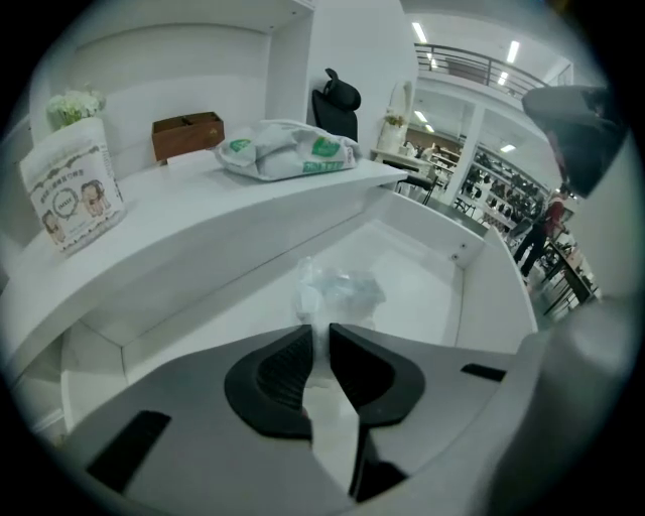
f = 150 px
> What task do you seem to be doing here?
It looks like you are putting a crumpled clear plastic item into an open drawer or taking it out.
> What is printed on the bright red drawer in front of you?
The drawer is white, not red, and no print is visible on it.
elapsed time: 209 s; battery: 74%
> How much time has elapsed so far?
209 seconds
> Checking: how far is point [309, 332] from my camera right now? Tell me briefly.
The z-distance from the camera to point [309, 332] is 96 millimetres.
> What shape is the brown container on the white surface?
It is a rectangular box.
